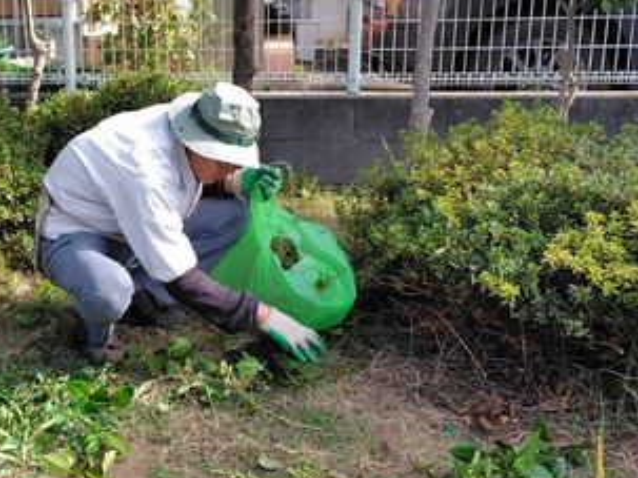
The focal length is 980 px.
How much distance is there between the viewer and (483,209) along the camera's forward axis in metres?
3.46

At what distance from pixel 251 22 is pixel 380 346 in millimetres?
2386

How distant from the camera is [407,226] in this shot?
3648 millimetres

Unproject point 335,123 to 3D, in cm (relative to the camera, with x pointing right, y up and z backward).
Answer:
(10, 72, -613)

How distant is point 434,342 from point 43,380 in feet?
4.66

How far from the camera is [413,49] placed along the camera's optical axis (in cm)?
622

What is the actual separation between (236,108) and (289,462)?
1214mm

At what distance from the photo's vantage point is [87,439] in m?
2.99

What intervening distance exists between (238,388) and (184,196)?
753mm

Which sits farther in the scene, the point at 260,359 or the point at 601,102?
the point at 601,102

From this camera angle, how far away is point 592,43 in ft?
20.5

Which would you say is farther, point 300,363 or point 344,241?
point 344,241

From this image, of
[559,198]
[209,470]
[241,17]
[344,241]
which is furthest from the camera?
[241,17]

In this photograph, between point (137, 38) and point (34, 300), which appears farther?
point (137, 38)

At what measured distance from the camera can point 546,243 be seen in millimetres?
3314

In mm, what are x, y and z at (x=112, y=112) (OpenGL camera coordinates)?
(-1050, 643, -4927)

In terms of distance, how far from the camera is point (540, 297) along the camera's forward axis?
10.5ft

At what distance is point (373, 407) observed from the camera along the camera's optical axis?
3.31 m

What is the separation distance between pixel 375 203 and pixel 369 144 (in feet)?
7.27

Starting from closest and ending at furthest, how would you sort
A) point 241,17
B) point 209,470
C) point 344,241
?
point 209,470 → point 344,241 → point 241,17

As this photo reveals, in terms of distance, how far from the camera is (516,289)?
3132mm

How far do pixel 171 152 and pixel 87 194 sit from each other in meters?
0.38

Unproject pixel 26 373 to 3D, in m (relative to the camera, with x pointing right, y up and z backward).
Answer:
(-1.07, -0.49, -3.49)
